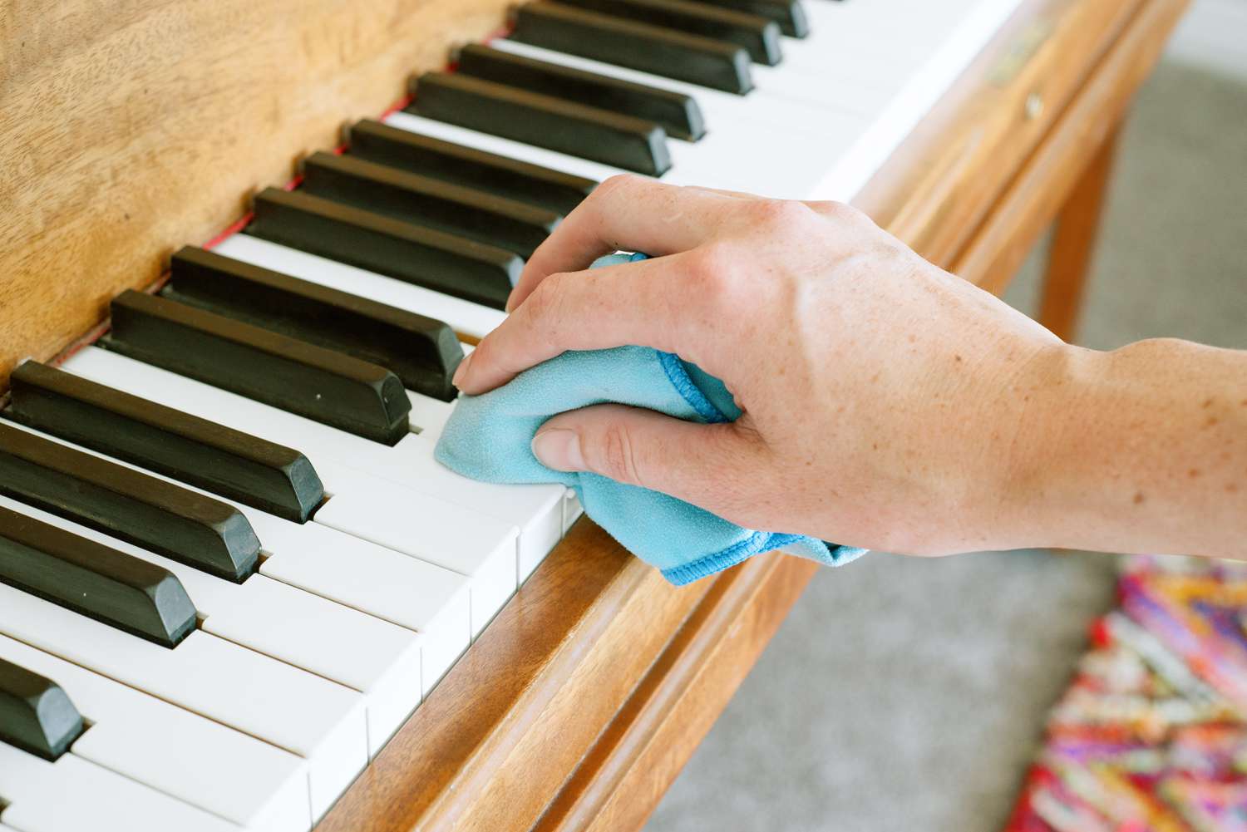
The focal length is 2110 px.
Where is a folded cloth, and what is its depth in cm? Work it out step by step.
Pixel: (611, 502)
Opposite edges: (461, 396), (835, 565)
Apparent span = sqrt((835 - 461)^2 + (565 - 396)^2) = 410 px
Actual span ≈ 11.3 cm
Depth = focal length * actual span / apparent span = 2110 * 11.3 / 410 = 58.2 cm
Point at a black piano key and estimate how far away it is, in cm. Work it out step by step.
Pixel: (261, 366)
Opposite edges: (114, 316), (406, 416)
Apparent span = sqrt((406 - 114)^2 + (416 - 316)^2) = 309 px
Actual span ≈ 9.1 cm
Depth = focal length * actual span / apparent span = 2110 * 9.1 / 309 = 62.1 cm
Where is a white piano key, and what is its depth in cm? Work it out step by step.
Pixel: (363, 284)
Opposite edges: (221, 242), (500, 322)
Apparent span = sqrt((500 - 221)^2 + (322 - 242)^2) = 290 px
Actual span ≈ 9.2 cm
Depth = focal length * actual span / apparent span = 2110 * 9.2 / 290 = 66.9 cm
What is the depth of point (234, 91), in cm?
67.7
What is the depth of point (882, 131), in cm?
75.5
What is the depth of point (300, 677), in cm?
52.6
